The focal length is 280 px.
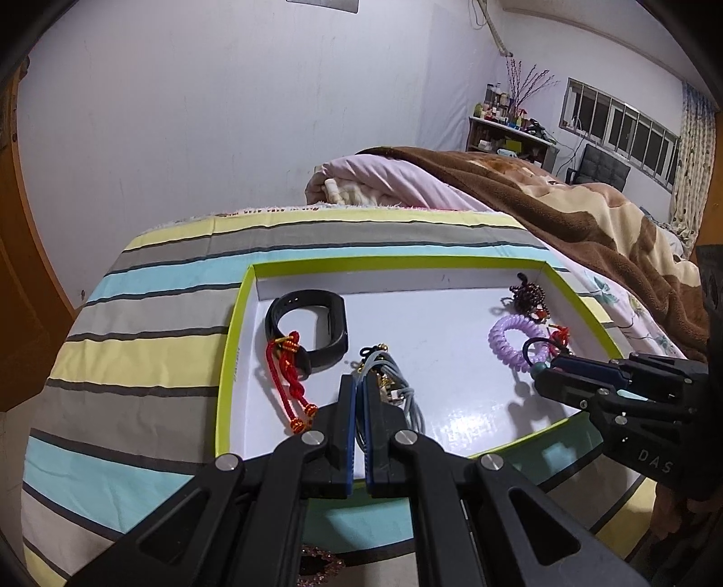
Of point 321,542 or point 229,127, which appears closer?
point 321,542

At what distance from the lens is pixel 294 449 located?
6.6cm

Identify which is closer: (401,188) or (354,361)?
(354,361)

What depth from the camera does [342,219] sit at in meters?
0.318

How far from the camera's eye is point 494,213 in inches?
15.32

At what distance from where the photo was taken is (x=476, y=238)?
0.316 m

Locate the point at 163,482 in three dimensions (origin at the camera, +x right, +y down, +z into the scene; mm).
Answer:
(-104, 93, 100)

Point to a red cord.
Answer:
[289, 384]

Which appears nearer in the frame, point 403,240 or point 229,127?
point 403,240

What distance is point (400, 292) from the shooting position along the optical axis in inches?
8.89

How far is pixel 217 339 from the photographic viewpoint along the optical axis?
0.178 m

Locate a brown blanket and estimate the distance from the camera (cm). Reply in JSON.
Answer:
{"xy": [565, 217], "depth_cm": 50.9}

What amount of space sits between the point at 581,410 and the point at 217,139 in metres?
1.241

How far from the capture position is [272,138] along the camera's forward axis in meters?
0.998

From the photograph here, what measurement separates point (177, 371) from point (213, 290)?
8.4 centimetres

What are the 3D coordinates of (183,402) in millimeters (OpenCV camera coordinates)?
(-106, 56, 140)

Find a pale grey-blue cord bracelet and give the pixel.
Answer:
(398, 389)

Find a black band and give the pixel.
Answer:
(312,325)

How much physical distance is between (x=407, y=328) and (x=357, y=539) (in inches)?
5.58

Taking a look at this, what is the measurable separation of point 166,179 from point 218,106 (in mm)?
347

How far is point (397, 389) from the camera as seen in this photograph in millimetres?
152
